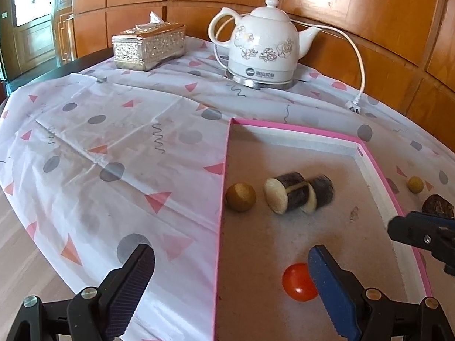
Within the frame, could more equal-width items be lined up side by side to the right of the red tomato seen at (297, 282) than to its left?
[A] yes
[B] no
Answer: B
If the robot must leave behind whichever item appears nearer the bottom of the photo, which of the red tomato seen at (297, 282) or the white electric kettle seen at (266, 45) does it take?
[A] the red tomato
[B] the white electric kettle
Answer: B
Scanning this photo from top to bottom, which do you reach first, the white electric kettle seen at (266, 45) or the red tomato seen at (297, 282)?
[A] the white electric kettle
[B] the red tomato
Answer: A
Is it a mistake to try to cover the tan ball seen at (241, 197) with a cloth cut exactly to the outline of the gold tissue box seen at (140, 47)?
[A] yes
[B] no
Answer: B
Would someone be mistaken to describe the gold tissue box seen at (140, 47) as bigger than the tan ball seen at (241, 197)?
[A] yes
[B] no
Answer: B
